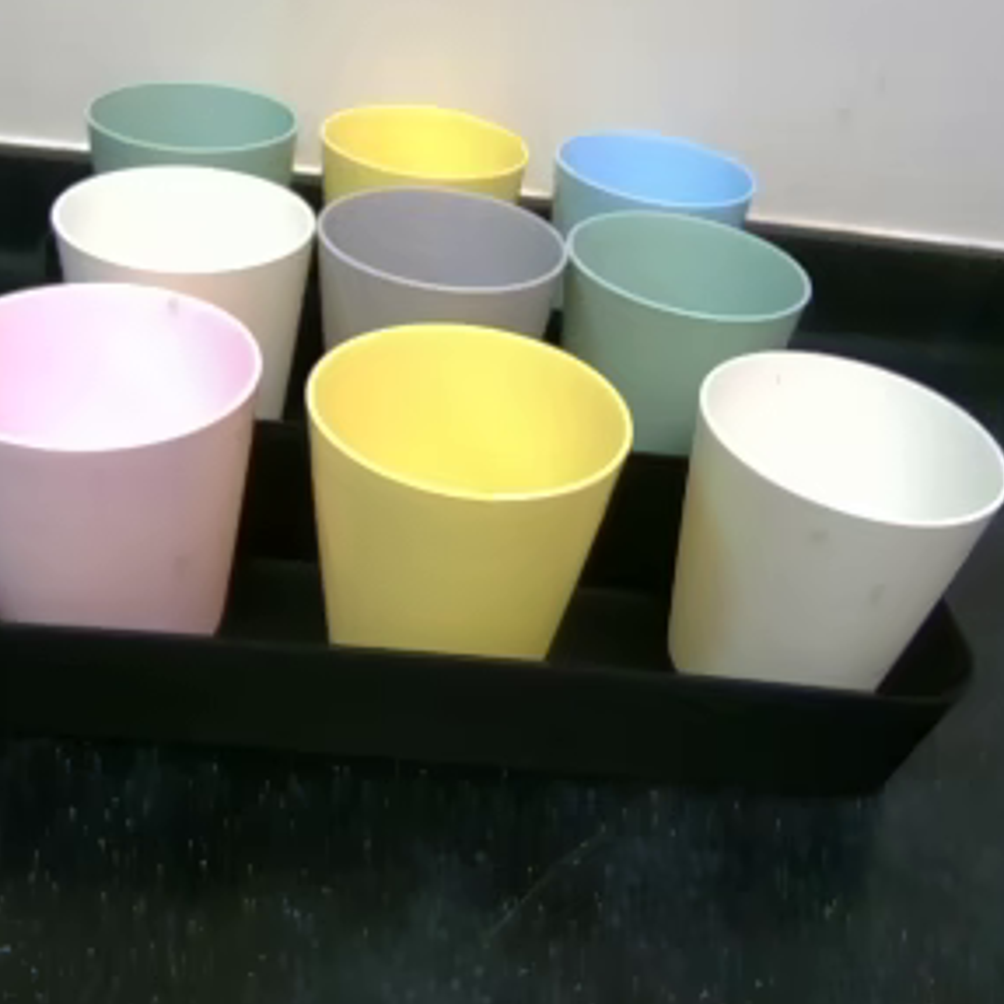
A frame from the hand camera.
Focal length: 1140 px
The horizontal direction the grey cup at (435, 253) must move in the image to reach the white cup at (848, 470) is right.
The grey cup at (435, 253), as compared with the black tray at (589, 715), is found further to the left in the image.
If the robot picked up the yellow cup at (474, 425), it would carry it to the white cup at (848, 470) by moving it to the right in the frame.
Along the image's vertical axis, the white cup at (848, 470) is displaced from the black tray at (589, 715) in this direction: up.
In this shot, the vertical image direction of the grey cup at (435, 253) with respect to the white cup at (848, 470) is up.
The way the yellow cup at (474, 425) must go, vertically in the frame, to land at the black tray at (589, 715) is down.
